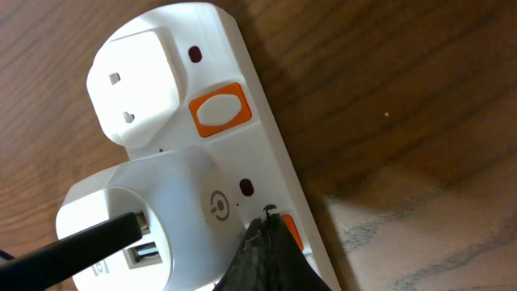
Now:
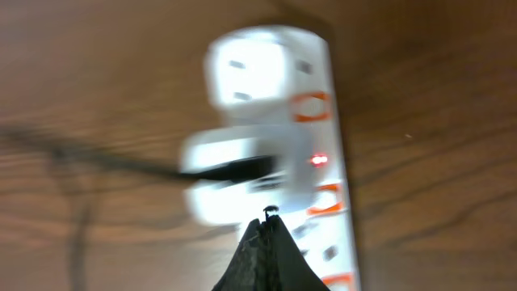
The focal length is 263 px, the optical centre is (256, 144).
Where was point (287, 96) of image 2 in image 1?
[183, 103]
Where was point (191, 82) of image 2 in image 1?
hidden
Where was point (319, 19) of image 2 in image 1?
out of view
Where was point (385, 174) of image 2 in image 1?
[367, 178]
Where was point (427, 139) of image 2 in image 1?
[420, 111]
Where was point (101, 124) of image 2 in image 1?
[41, 180]
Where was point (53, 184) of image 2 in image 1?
[21, 253]
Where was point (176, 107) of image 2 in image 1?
[99, 145]
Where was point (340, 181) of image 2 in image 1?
[292, 208]
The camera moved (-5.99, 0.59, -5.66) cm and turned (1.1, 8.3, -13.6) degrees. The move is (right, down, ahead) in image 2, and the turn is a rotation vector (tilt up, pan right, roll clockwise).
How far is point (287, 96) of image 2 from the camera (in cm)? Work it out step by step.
Same point in image 1: (183, 103)
Lens distortion: small
With the camera's turn undone = (183, 103) rotated by (-1.1, -8.3, 13.6) degrees = (153, 85)
Parallax in x = 153 - 287 = -134 px
Pixels from centre = 153 - 256 = -103 px
Depth = (focal length * move right - pixels from centre * move ahead) / parallax = (263 * (-5.99) - (-103) * (-5.66)) / (-134) = (-1575.37 - 582.98) / (-134) = -2158.35 / (-134) = 16.1 cm
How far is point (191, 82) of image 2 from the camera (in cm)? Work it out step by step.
Same point in image 1: hidden, so can't triangulate
Depth: about 20.7 cm
